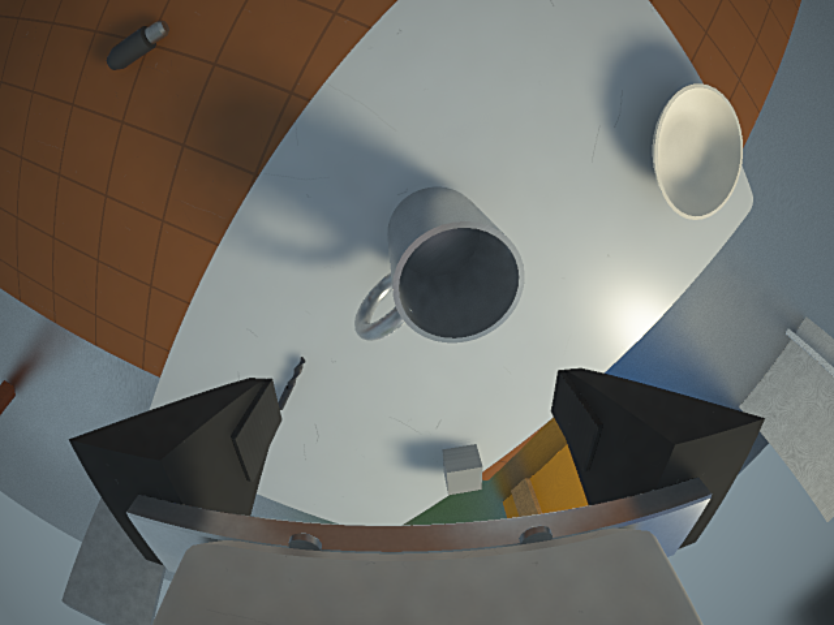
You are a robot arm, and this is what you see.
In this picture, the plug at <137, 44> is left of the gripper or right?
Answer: Left.
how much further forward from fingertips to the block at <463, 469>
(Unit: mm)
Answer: Around 178mm.
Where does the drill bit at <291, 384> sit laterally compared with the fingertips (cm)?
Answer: 10cm left.
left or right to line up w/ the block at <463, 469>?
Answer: Right.
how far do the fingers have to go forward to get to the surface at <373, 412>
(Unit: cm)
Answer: Around 19cm.
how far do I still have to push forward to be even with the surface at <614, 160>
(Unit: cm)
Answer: Around 16cm.
